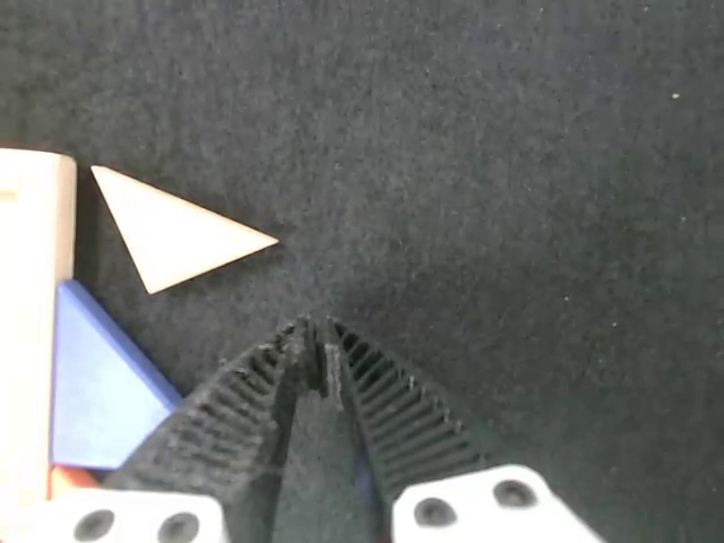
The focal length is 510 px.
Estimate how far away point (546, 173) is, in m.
0.136
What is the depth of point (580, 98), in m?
0.135
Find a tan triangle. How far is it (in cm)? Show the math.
Pixel: (177, 240)
Edge pixels: (148, 290), (186, 200)
Apparent size = √((186 - 148)² + (290 - 200)²) = 98 px
Physical size ≈ 2.5 cm
Depth = focal length × physical size / apparent size = 510 × 2.5 / 98 = 13.0 cm
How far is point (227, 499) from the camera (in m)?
0.076
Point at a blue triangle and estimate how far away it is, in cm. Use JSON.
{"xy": [111, 398], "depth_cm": 13.3}
